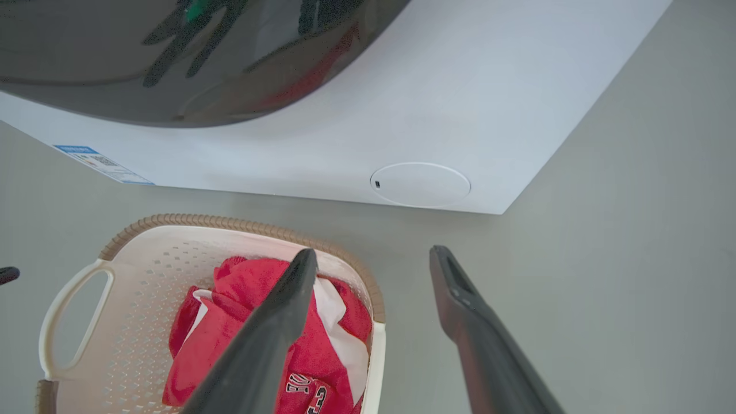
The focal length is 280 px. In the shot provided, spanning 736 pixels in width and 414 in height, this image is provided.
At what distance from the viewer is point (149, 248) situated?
1.005ft

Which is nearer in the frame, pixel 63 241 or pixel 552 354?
pixel 552 354

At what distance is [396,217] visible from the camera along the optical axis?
42.0cm

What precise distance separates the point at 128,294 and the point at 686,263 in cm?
64.9

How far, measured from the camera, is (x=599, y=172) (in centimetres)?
38.5

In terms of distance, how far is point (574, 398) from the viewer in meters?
0.308

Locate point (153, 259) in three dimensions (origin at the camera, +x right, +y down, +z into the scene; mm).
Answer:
(-240, 59, 314)

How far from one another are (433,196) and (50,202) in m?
0.820

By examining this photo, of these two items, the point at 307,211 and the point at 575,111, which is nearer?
the point at 575,111

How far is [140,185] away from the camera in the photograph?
1.803 ft

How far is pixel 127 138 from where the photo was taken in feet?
1.080

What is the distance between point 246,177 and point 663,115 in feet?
1.980

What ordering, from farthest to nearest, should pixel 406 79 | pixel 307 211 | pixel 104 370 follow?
pixel 307 211
pixel 104 370
pixel 406 79

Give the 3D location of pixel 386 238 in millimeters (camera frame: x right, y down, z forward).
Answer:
(28, 46, 412)

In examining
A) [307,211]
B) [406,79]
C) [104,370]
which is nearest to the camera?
[406,79]

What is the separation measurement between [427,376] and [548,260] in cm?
21.1

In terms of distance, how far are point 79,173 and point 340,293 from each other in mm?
699

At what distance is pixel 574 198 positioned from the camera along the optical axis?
380mm

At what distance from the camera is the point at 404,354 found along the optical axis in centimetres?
35.4

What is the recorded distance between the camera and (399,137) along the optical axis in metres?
0.235

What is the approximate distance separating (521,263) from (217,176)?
17.34 inches

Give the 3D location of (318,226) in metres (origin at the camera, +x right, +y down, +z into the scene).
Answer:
(-0.075, 0.030, 0.440)

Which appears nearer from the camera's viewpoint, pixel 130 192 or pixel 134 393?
pixel 134 393
